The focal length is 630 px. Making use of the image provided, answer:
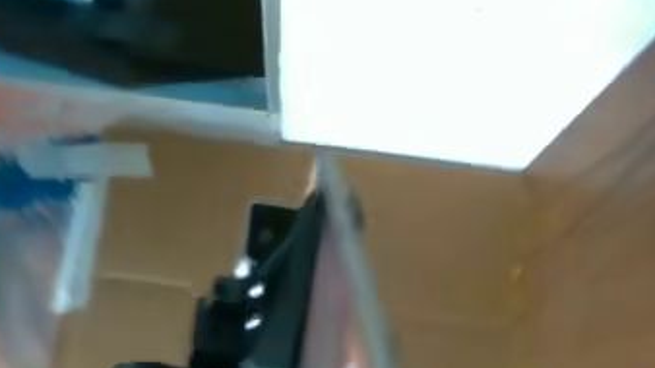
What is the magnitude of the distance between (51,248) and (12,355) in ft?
0.437

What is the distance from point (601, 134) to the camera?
0.677 metres

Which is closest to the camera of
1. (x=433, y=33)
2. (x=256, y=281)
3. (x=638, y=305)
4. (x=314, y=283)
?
(x=314, y=283)

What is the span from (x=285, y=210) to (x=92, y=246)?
49.2cm

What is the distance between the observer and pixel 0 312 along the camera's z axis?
0.731 metres

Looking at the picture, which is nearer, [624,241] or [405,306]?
[624,241]

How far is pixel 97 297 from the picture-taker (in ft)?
2.463

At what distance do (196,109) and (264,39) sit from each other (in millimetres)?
192

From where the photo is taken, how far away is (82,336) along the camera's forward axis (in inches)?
28.80

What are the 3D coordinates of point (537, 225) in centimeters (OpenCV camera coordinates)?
(27.3, 5.5, 82.5)

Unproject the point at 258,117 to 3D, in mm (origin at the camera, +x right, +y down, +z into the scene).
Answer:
(-95, -91, 866)

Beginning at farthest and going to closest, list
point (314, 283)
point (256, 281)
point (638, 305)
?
point (638, 305), point (256, 281), point (314, 283)

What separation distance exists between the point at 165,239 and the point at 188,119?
17.2 centimetres

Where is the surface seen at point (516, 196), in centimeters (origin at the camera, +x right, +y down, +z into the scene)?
(27.2, 1.9, 91.6)

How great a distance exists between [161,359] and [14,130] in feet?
1.190

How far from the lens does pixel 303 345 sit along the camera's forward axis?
269 mm

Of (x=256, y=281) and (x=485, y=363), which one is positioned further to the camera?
(x=485, y=363)

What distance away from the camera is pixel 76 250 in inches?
30.25

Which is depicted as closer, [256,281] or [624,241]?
[256,281]

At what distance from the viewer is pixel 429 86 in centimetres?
73.4

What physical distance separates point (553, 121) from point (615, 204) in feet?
0.590

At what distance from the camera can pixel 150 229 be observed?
2.593ft

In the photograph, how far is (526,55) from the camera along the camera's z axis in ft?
2.148
